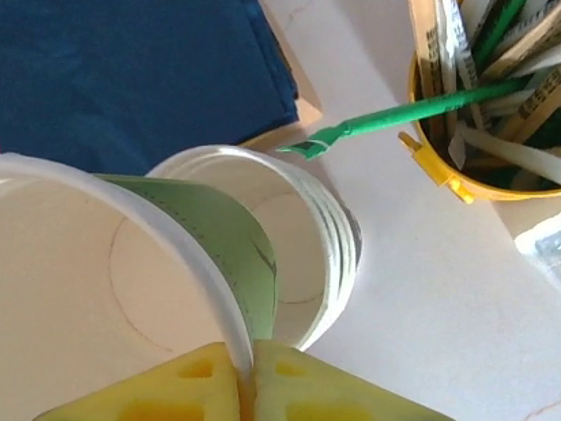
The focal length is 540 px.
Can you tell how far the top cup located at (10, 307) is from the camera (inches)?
approx. 5.0 inches
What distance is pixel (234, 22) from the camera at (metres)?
approx. 0.299 metres
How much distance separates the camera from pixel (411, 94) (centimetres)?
approx. 22.2 centimetres
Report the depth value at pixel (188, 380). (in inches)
approx. 3.0 inches
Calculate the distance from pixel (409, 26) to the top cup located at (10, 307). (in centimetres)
approx. 28.8 centimetres
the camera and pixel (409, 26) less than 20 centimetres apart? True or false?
false
